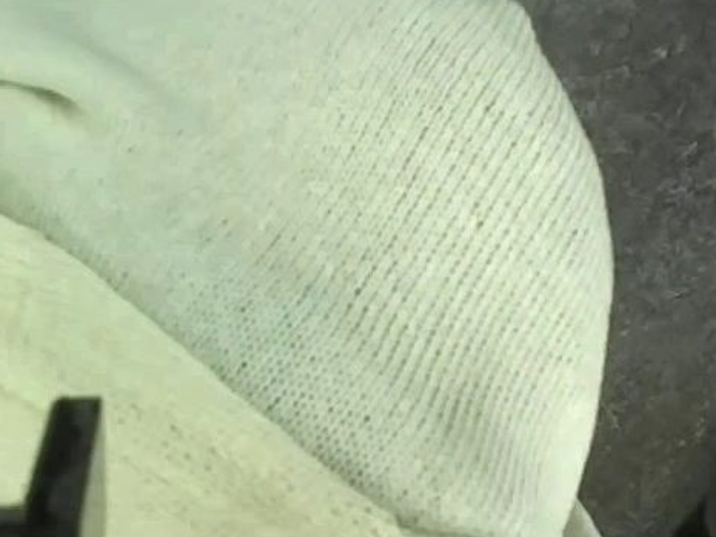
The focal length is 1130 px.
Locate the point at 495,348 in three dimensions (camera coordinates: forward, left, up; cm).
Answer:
(21.5, -2.5, -1.5)

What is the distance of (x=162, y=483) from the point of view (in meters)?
0.190

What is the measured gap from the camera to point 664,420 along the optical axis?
133.8cm

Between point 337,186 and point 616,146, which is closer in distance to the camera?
point 337,186

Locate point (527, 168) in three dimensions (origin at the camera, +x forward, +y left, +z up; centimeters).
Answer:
(23.0, -3.2, 2.0)

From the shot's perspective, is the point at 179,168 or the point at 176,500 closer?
the point at 176,500

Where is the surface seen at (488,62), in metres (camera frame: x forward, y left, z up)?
(0.239, -0.026, 0.042)

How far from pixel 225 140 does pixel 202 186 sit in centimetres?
1.3

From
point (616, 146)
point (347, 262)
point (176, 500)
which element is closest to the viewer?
point (176, 500)

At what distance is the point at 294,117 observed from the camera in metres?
0.225

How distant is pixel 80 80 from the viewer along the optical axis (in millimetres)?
236

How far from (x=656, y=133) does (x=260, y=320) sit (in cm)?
113.2

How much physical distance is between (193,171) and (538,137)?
0.070m

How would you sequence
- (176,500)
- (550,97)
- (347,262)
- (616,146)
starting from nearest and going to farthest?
1. (176,500)
2. (347,262)
3. (550,97)
4. (616,146)

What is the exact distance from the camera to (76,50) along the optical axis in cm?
24.8

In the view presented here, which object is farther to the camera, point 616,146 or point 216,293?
point 616,146

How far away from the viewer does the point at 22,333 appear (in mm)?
205

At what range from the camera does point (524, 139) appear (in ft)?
0.764

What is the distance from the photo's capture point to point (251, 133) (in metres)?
0.225

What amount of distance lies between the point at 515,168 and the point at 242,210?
0.180 feet

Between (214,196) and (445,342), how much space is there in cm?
5.1

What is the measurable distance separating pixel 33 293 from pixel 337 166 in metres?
0.063

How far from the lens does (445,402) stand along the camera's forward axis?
0.204m
